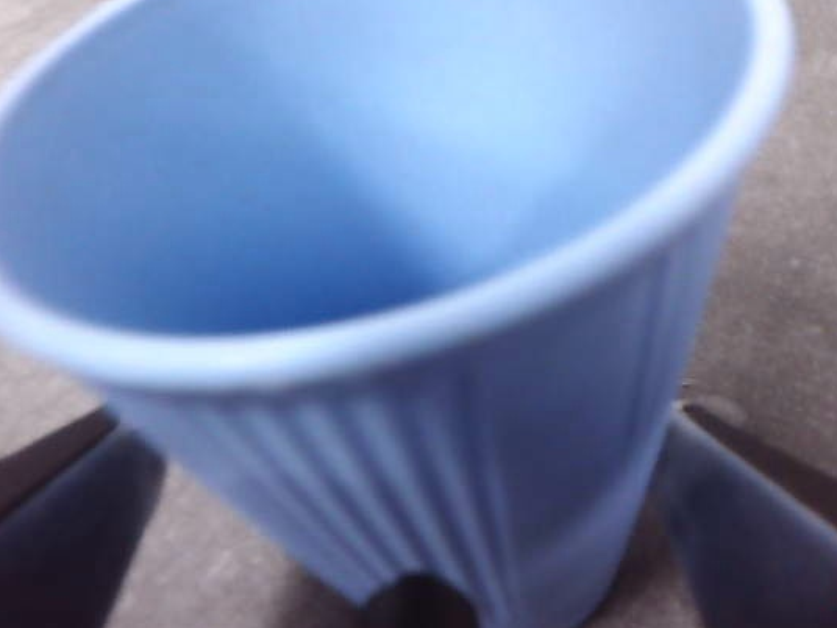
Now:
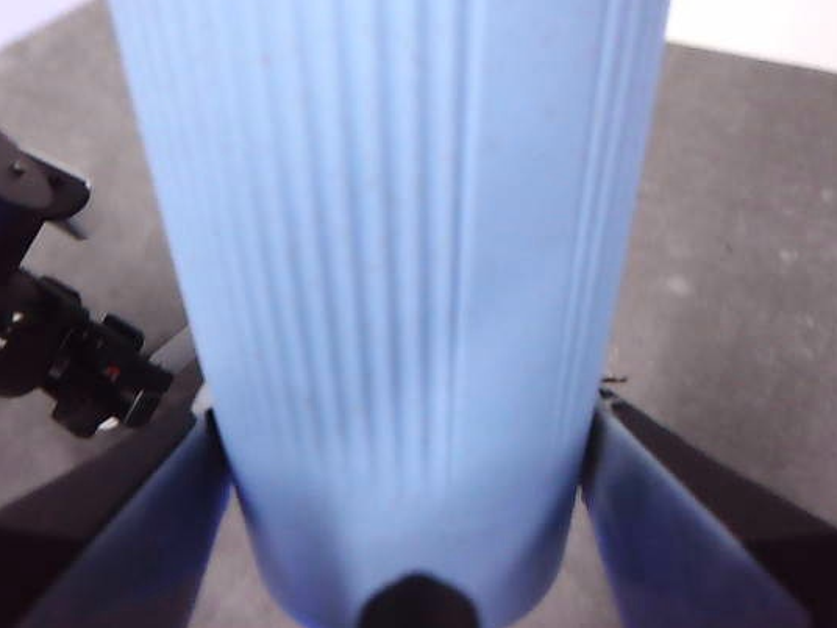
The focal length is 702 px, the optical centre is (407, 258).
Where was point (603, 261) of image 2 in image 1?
moved
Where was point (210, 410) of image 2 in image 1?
on the gripper
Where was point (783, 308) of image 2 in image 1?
out of view
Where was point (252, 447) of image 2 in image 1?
moved
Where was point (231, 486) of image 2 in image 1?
on the gripper
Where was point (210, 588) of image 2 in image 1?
out of view
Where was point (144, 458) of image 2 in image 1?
on the gripper
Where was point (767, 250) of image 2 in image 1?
out of view
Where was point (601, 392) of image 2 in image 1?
on the gripper
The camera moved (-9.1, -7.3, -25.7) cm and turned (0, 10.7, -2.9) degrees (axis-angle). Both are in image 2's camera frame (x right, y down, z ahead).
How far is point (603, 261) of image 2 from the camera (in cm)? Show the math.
Same point in image 1: it moved, so can't triangulate
Depth: about 8.5 cm
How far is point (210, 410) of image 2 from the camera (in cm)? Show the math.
Same point in image 1: it moves with the camera, so can't triangulate
Depth: about 11.1 cm
